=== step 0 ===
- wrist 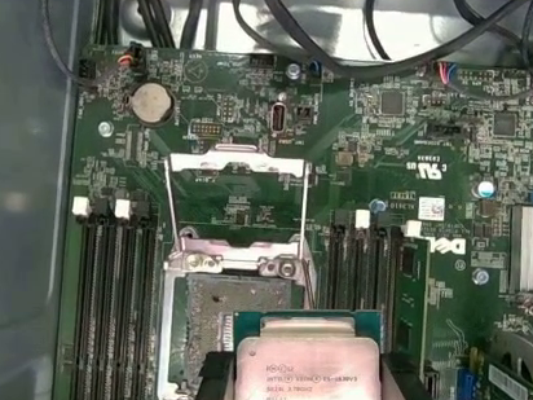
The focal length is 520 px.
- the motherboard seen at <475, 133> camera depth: 10in
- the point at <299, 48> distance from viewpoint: 11in
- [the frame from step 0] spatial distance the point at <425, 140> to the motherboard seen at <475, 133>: 1in
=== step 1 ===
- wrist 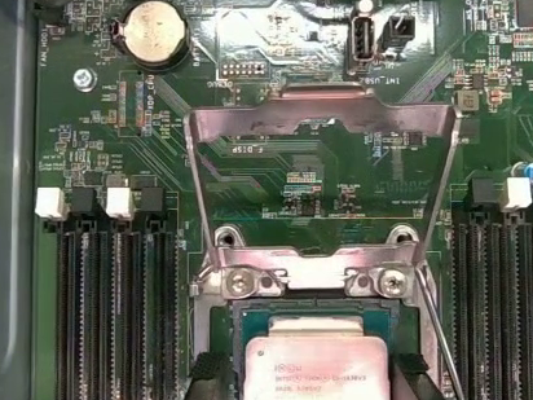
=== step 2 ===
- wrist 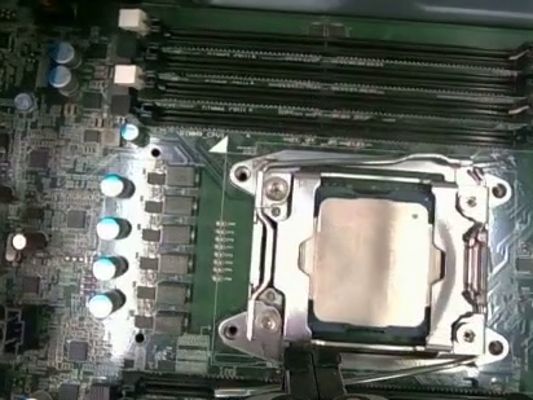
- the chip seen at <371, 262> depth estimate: 7in
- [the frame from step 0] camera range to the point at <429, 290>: 10in
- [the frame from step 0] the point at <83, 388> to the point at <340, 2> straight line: 10in
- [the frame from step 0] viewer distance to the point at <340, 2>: 11in
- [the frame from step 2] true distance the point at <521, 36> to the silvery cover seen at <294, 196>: 4in
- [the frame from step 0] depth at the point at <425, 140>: 10in
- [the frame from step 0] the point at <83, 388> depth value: 10in
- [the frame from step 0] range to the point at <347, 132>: 10in
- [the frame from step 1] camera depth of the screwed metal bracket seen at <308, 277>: 6in
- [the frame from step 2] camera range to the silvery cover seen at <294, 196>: 7in
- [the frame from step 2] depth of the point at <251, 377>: 7in
